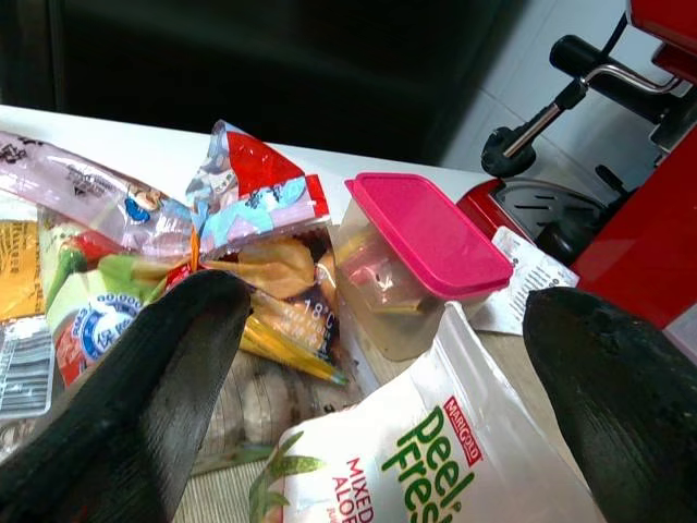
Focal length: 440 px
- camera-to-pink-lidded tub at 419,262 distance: 0.20 meters.
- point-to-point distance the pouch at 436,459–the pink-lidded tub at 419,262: 0.10 meters.
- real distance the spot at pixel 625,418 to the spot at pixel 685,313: 0.20 meters.
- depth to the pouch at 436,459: 0.12 meters.
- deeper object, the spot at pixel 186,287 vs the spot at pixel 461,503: The spot at pixel 461,503.
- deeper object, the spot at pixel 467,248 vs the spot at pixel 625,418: The spot at pixel 467,248.
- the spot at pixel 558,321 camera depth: 0.08 meters.
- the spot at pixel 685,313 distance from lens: 0.22 meters.
